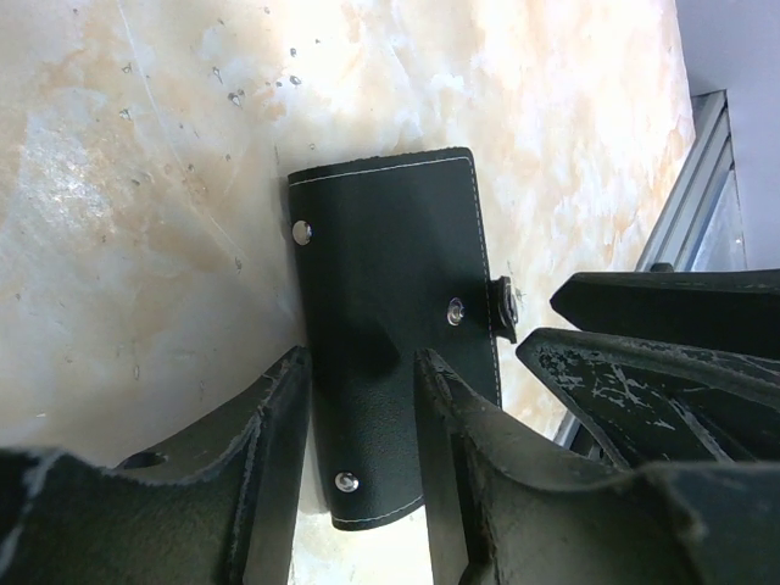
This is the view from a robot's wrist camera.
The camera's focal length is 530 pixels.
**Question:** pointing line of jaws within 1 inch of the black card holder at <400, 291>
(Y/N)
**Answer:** Y

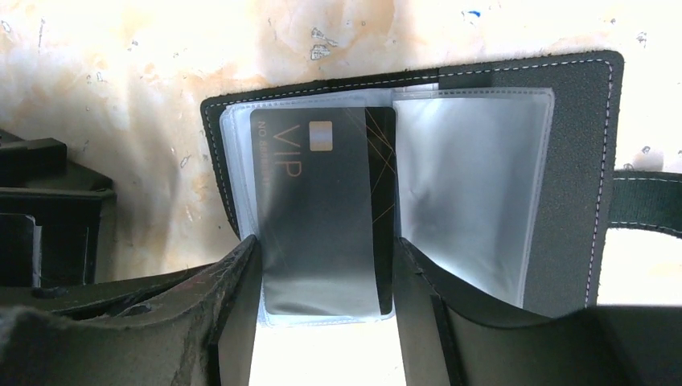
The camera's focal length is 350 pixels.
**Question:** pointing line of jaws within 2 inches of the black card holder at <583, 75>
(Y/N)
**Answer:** N

